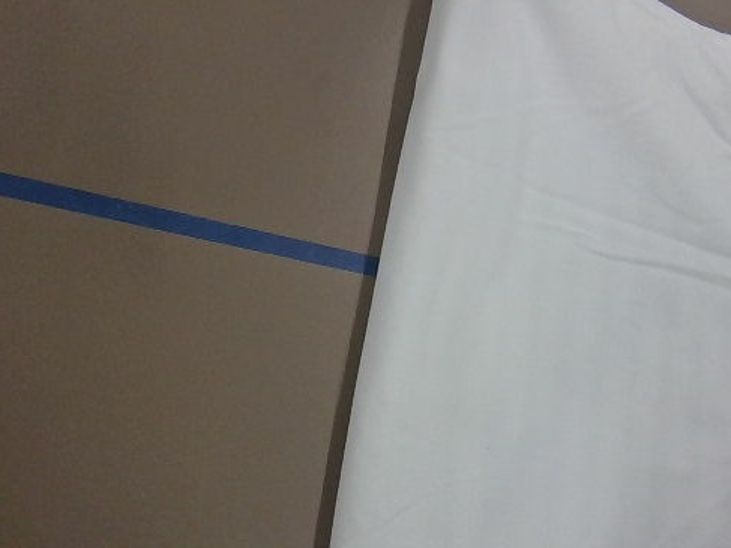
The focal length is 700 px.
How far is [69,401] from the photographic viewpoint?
11.67 inches

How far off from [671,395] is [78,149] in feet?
1.10

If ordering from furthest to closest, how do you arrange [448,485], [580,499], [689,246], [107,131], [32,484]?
[689,246] → [580,499] → [448,485] → [107,131] → [32,484]

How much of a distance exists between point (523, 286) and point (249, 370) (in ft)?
0.49

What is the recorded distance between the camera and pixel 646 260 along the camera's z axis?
1.313 ft

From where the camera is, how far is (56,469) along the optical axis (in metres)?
0.29

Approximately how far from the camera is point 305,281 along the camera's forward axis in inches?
13.24

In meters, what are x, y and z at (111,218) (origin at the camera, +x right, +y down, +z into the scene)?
(-0.113, -0.025, 0.311)

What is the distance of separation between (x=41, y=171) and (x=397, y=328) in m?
0.17

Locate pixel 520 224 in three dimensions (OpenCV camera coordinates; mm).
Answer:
(83, -27, 374)

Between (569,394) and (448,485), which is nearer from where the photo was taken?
(448,485)

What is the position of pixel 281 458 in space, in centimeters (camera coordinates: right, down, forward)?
(-3.9, 8.5, 32.3)

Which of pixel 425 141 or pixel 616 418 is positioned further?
pixel 616 418

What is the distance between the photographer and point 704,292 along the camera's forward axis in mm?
412

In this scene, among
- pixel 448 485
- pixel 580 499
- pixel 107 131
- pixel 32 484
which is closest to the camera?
pixel 32 484

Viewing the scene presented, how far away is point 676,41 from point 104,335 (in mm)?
372

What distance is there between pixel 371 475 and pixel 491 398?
74mm

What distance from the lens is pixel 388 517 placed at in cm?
33.2

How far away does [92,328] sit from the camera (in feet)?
0.99

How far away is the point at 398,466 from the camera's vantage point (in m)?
0.34

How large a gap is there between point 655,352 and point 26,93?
347 mm

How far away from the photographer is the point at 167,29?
0.33m
